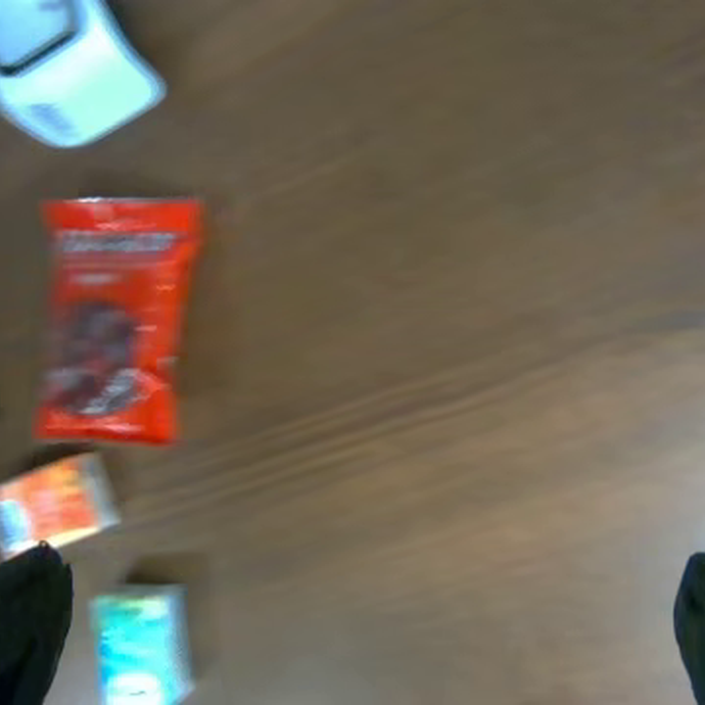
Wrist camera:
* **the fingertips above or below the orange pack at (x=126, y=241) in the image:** below
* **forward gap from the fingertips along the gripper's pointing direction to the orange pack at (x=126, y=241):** 34.2cm
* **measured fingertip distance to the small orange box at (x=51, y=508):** 40.7cm
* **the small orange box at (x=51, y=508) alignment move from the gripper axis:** left by 21.9cm / down by 20.5cm
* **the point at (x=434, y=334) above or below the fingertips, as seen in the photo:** above
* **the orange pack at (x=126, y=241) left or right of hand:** left
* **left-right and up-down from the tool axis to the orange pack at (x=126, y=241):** left by 16.5cm / down by 3.8cm
